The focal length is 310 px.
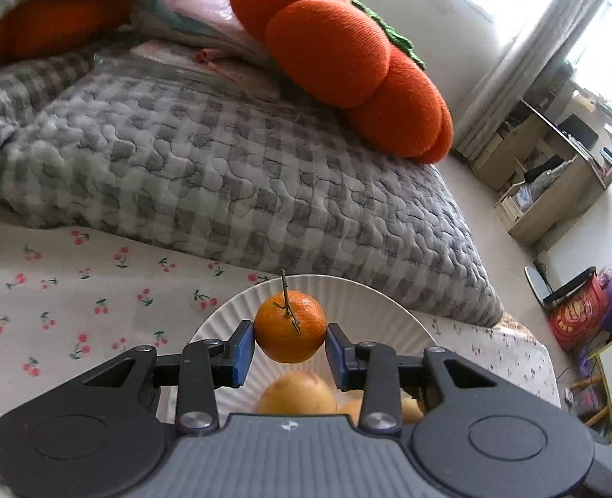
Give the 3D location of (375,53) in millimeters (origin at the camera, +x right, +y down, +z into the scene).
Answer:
(71, -193, 261)

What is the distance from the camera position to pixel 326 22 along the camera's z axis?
0.238 meters

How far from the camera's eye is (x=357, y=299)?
0.237 metres

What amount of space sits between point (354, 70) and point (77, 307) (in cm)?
31.0

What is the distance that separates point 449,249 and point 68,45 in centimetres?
53.9

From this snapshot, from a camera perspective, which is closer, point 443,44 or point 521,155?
point 443,44

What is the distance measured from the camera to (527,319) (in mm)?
1175

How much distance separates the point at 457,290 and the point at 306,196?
0.201m

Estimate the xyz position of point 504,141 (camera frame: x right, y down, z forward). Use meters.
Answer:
(1.428, -0.772, 1.808)

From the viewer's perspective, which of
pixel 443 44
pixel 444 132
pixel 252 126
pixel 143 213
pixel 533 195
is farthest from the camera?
pixel 443 44

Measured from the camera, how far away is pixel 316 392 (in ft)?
0.555

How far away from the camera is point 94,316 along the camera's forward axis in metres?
0.178

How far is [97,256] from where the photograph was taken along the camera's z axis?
7.95 inches

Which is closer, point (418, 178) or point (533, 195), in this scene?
point (418, 178)

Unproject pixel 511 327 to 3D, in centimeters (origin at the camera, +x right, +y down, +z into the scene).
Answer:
(33.2, 12.3, 41.2)

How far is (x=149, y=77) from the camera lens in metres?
0.261

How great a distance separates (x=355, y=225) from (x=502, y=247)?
1.607m

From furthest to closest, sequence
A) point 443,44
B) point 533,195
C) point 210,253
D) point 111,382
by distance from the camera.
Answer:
point 443,44, point 533,195, point 210,253, point 111,382

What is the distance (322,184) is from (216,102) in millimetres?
137

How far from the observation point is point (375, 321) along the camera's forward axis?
0.237 metres

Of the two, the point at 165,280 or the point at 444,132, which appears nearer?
the point at 165,280

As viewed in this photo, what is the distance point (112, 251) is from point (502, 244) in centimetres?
181.5

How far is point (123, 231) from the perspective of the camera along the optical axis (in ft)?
0.720
